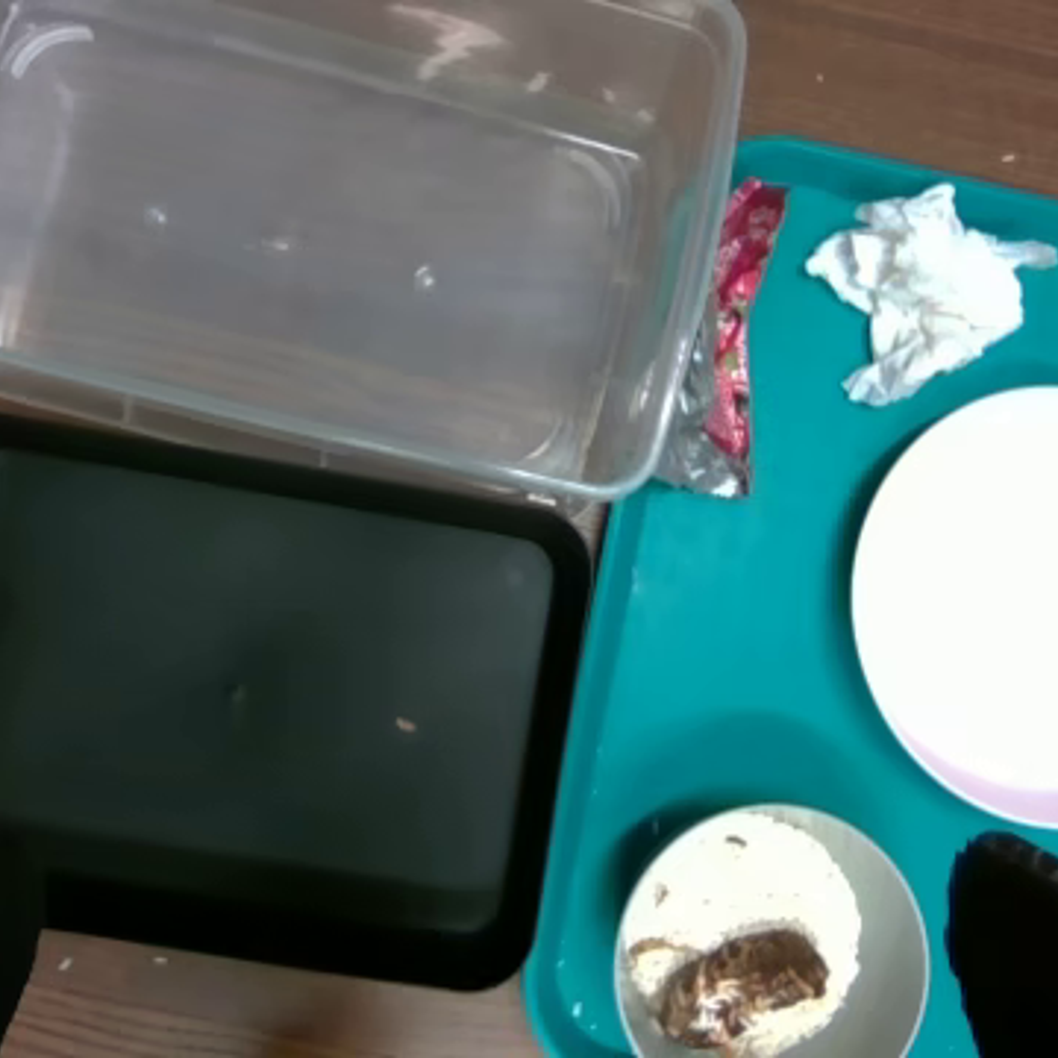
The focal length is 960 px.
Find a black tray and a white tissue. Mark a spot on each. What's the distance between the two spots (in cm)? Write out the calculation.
Black tray: pixel (213, 659), depth ≈ 39.7 cm
White tissue: pixel (918, 268), depth ≈ 40.2 cm
Difference in the image plane ≈ 33.9 cm
Depth difference = 40.2 - 39.7 = 0.5 cm
Distance = sqrt(difference in the image plane^2 + depth difference^2) = sqrt(33.9^2 + 0.5^2) = 33.9 cm
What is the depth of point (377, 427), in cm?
41.1
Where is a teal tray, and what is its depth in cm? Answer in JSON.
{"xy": [727, 718], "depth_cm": 41.1}
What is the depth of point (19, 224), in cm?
40.6
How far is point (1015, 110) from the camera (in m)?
0.446
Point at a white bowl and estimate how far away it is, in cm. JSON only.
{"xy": [886, 959], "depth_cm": 37.9}
